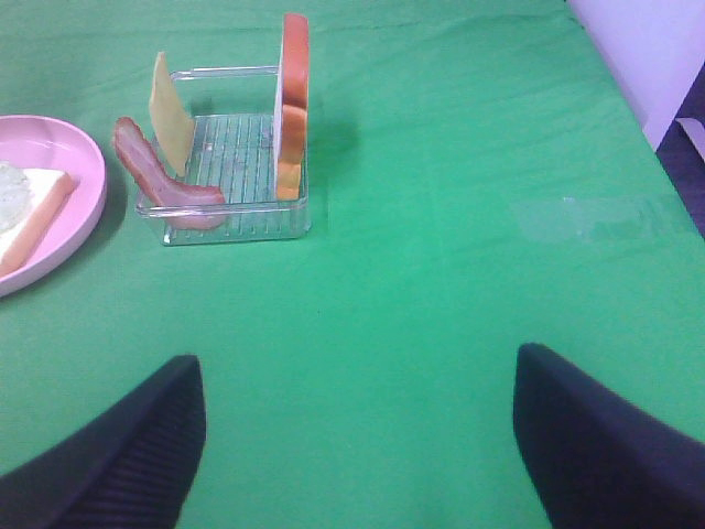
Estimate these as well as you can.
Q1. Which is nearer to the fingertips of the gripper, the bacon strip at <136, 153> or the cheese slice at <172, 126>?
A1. the bacon strip

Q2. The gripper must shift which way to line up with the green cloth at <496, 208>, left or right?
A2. right

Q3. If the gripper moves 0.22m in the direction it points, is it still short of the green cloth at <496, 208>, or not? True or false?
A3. true

